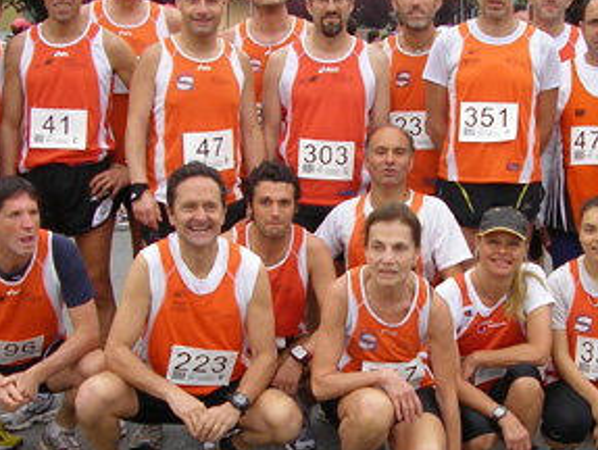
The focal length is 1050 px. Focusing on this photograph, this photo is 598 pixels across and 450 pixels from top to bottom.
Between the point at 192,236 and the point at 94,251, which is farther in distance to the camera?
the point at 94,251

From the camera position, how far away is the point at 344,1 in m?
5.58

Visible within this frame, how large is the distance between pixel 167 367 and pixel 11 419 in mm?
1394

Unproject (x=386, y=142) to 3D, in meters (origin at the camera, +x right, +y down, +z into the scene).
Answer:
(0.41, -0.38, 4.91)

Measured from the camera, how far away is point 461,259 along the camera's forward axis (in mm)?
4998

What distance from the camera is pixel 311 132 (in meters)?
5.55

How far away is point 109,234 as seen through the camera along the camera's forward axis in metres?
5.73

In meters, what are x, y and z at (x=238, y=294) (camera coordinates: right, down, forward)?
(-0.26, 0.30, 4.54)

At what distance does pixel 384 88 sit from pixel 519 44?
75 cm

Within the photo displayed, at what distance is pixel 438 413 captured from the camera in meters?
4.42

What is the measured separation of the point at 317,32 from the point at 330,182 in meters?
0.80

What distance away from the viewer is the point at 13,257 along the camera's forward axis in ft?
15.8

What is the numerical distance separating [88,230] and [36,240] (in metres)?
0.88

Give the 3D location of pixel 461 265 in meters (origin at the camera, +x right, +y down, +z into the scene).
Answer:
(0.79, 0.20, 5.06)

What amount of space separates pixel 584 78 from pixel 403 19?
107 cm

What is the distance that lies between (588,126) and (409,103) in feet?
3.47

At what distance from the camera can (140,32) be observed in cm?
617

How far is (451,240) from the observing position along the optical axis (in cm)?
501

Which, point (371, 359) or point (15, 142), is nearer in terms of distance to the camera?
point (371, 359)

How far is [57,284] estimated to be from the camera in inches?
193
